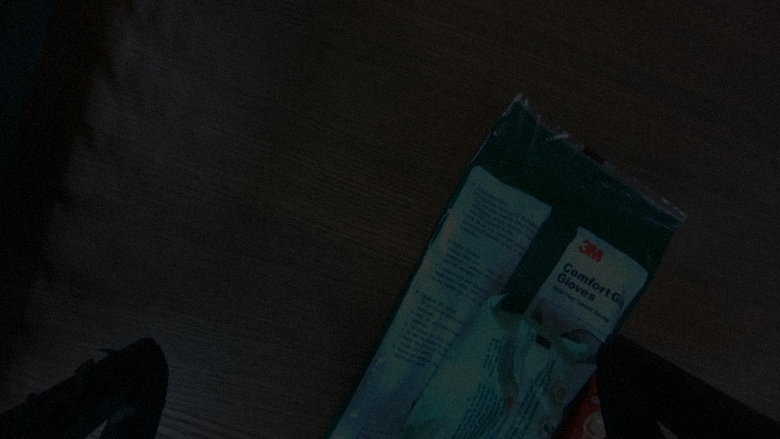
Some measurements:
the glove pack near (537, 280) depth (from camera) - 23.0 cm
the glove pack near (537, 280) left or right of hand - Right
